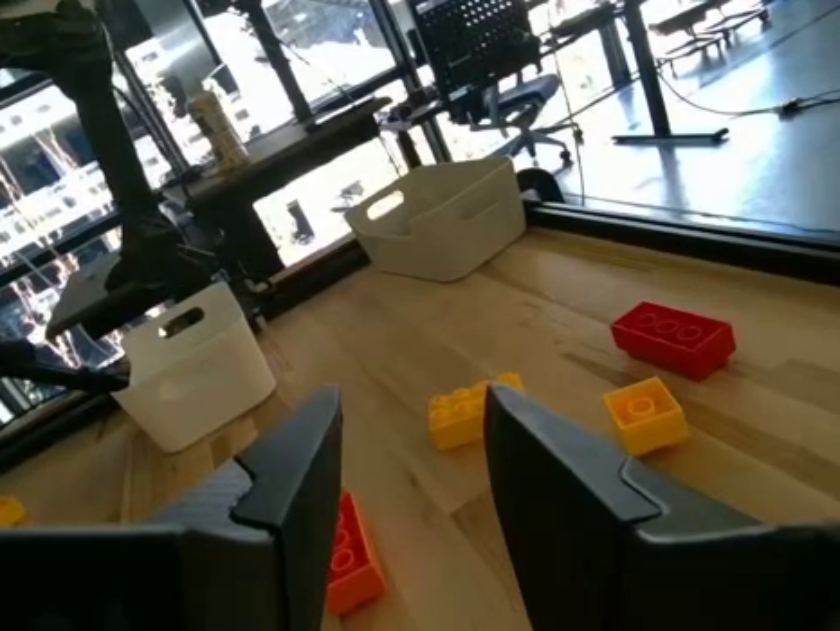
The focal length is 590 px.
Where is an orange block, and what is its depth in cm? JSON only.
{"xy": [648, 413], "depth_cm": 30.3}
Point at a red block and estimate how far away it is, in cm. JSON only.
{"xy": [684, 341], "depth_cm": 33.9}
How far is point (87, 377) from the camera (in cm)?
69.2
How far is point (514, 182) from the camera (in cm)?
61.5
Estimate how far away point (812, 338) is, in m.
0.328
